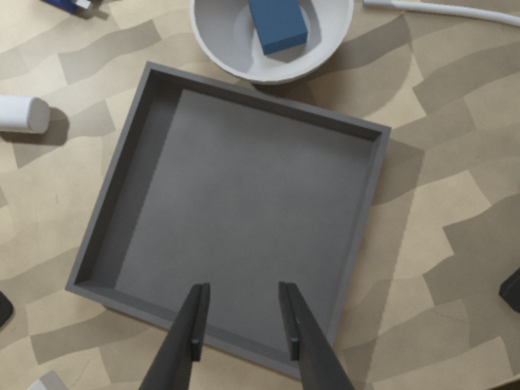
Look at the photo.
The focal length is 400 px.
What is the separation between the fingertips and the charger near <10, 113>, in cm? A rough figure will do. Answer: About 25 centimetres
Along the line the hand is pointing, how far ahead of the fingertips does point <268, 222> lie, in cm? A rough figure will do. Answer: About 15 centimetres
Approach-axis distance from fingertips to the tray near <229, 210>, please. (Unit: cm) A rough figure will do. Answer: About 15 centimetres
